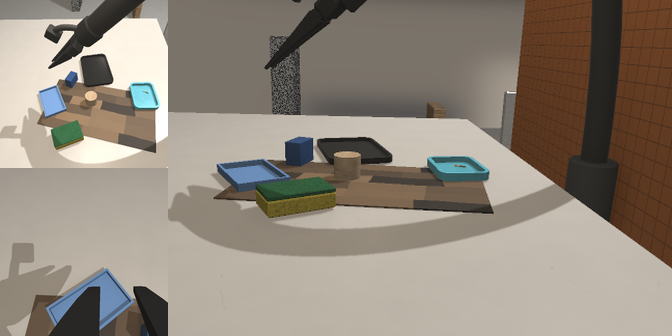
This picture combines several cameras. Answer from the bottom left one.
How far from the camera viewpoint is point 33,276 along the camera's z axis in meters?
0.31

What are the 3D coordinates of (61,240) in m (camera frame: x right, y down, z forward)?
(-0.049, -0.026, 0.349)

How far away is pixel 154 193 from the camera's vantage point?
0.41 meters

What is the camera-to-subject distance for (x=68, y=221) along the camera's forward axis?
377 mm

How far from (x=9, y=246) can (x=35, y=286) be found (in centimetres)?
11.5

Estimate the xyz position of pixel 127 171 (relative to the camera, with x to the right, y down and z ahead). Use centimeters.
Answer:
(13.9, -25.7, 47.5)

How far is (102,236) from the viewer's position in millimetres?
347

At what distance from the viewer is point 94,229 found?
14.16 inches

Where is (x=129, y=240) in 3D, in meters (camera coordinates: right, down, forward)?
(0.103, -0.027, 0.335)

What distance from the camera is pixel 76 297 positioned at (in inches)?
10.74

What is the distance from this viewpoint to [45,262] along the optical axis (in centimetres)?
32.3

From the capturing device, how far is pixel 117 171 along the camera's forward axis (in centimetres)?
47.9

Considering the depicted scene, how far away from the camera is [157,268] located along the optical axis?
293 mm
